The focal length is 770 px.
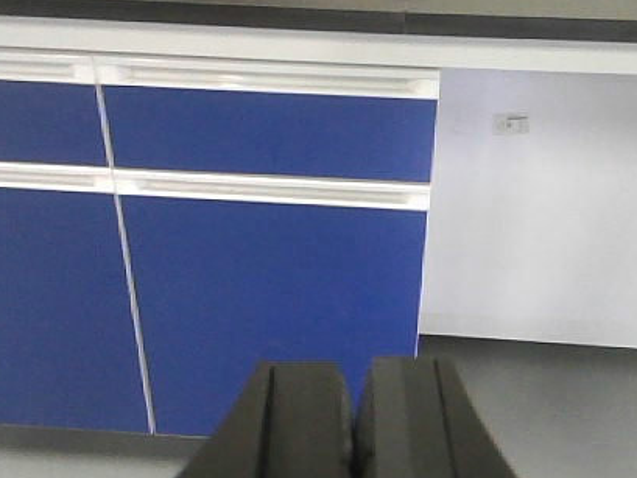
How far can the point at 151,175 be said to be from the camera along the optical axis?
95.3cm

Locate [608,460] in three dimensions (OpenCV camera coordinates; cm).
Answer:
(44.7, 34.1, 118.1)

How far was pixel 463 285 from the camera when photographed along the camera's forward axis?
1378mm

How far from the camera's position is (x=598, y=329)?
54.47 inches

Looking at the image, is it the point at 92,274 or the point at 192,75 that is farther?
the point at 92,274

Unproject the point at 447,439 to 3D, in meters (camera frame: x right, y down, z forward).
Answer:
(0.015, 0.024, 0.091)

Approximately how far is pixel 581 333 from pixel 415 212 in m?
0.62

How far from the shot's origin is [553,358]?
1368 mm

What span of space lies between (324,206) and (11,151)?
15.21 inches

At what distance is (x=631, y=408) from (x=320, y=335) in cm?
57.9

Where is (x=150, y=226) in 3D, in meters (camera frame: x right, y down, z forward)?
(-0.214, -0.016, 0.990)

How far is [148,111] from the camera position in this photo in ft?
2.97

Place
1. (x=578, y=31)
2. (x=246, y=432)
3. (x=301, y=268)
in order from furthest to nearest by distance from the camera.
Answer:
1. (x=301, y=268)
2. (x=578, y=31)
3. (x=246, y=432)

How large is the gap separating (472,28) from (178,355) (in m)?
0.61

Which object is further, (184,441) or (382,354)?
(184,441)

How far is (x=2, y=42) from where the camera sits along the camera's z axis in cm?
86.9

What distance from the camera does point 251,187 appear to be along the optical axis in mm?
945

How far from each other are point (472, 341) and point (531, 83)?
1.612ft

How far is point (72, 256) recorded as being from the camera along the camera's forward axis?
1.03m

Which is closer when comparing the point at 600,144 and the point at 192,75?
the point at 192,75

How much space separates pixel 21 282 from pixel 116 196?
0.670 feet

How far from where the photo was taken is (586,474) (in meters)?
1.16

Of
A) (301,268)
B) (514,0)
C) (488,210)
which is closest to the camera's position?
(514,0)
